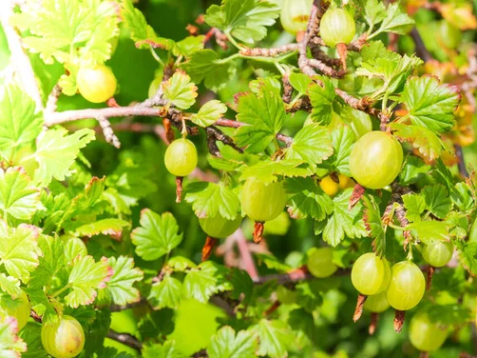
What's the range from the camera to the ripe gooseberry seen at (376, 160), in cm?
30.4cm, roughly.
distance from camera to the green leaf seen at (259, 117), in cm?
About 32.0cm from the camera.
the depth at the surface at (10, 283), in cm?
Approximately 30.0cm.
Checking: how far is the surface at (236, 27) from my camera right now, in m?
0.367m.
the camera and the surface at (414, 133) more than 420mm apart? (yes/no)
No
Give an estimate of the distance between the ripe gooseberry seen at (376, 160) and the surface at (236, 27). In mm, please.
That's roughly 99mm.
